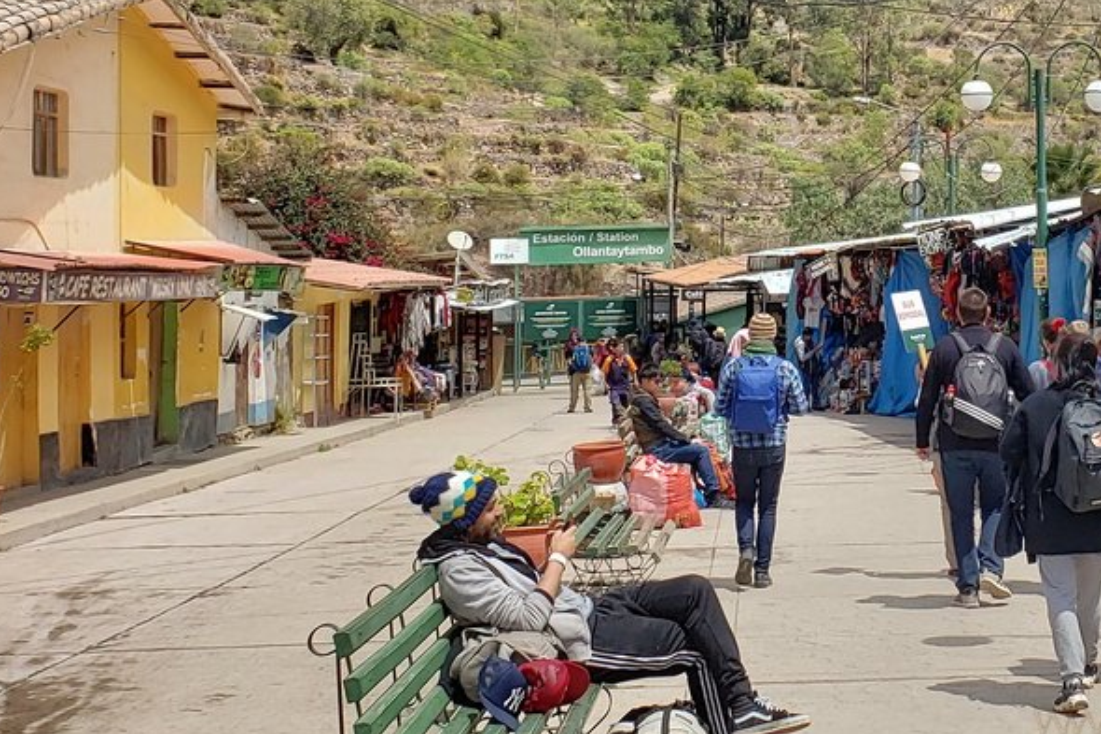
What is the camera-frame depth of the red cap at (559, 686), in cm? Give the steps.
Edges: (522, 674), (590, 674)
True size across the line of sight: about 24.4 cm
Size in pixels = 590 - 522 = 68 px
Focal length: about 1700 px
Distance from the camera = focal length * true size / size in pixels = 1700 * 24.4 / 68 = 610.0 cm
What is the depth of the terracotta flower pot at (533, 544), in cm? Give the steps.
Edges: (502, 529), (558, 529)
True size across the line of sight: about 32.8 cm
Size in pixels = 558 - 502 = 56 px
Distance from the camera = focal length * true size / size in pixels = 1700 * 32.8 / 56 = 995.7 cm
